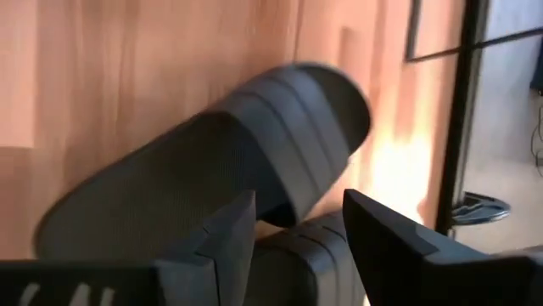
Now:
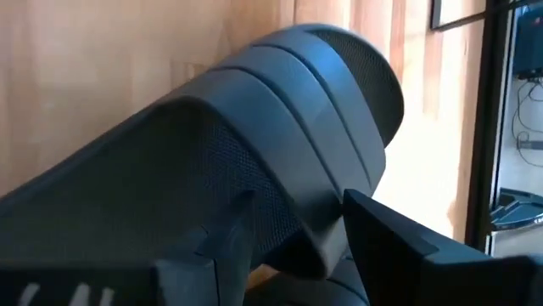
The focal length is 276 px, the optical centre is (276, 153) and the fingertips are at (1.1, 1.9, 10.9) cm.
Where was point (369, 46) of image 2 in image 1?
[346, 79]
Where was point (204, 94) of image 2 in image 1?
[233, 111]
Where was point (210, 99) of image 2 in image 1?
[237, 115]
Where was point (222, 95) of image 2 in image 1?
[244, 113]
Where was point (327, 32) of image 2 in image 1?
[316, 69]
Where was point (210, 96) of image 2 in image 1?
[237, 113]
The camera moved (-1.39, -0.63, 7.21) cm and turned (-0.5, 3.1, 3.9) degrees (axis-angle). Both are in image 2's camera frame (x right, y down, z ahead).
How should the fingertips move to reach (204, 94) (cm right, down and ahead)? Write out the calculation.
In image 1: (233, 111)
Lens distortion: small, but the parallax is too slight for a reliable depth
Depth by eye ~ 9.7 cm
Right of the camera = (x - centre x) * depth / focal length = (204 - 276) * 9.7 / 276 = -2.5 cm
Down from the camera = (y - centre y) * depth / focal length = (94 - 153) * 9.7 / 276 = -2.1 cm
Offset = (right, down, depth) - fingertips = (-2.5, -2.1, 9.7) - (1.1, 1.9, 10.9) = (-3.6, -4.0, -1.2) cm
Would closing now pinch that exact spot? no
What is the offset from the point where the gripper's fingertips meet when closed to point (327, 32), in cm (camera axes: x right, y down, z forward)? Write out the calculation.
In image 1: (316, 69)
Lens distortion: small
With the camera's turn undone = (316, 69) rotated by (0.5, -3.1, -3.9) degrees = (295, 65)
Parallax in y = 65 - 32 = 33 px
Pixels from centre = 65 - 153 = -88 px
Depth = (focal length * move down - pixels from centre * move ahead) / parallax = (276 * (-0.63) - (-88) * 7.21) / 33 = (-173.88 - (-634.48)) / 33 = 460.6 / 33 = 14.0 cm
Right of the camera = (x - centre x) * depth / focal length = (327 - 276) * 14.0 / 276 = 2.6 cm
Down from the camera = (y - centre y) * depth / focal length = (32 - 153) * 14.0 / 276 = -6.1 cm
Offset = (right, down, depth) - fingertips = (2.6, -6.1, 14.0) - (1.1, 1.9, 10.9) = (1.5, -8.0, 3.1) cm
Would closing now pinch that exact spot? no
